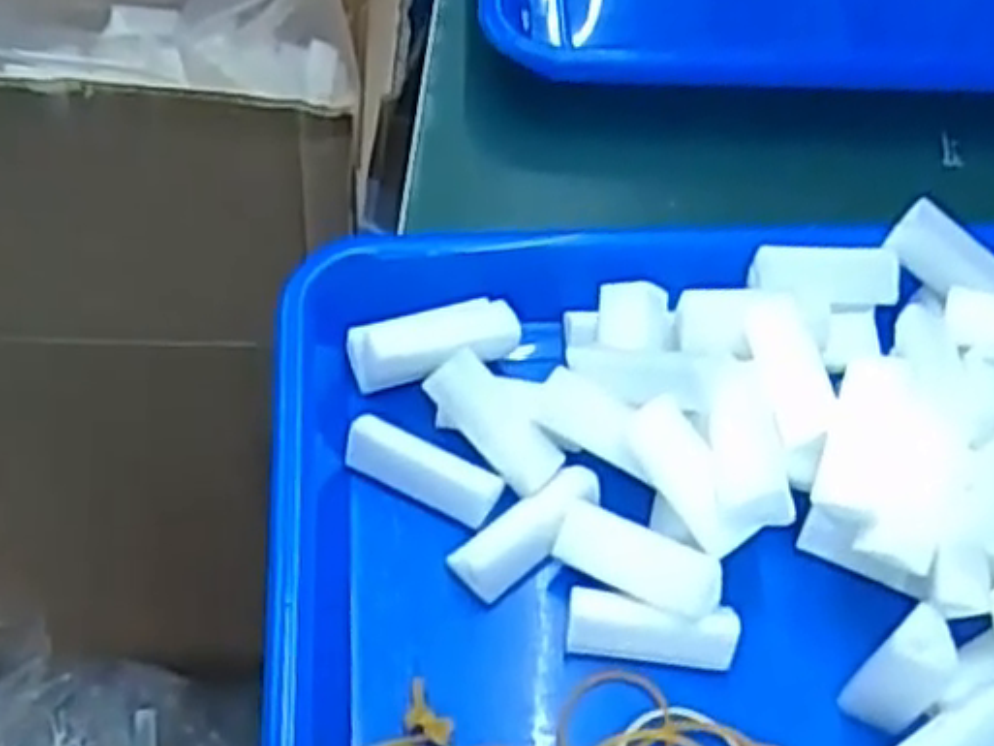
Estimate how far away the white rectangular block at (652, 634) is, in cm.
34.3
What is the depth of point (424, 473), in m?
0.361
